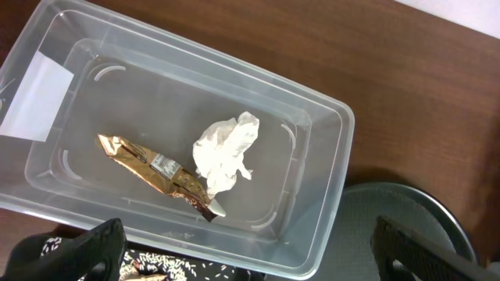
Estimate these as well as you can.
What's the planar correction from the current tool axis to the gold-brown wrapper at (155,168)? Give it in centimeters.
11.1 centimeters to the left / 8.6 centimeters down.
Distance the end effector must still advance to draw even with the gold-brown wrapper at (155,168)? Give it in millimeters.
181 millimeters.
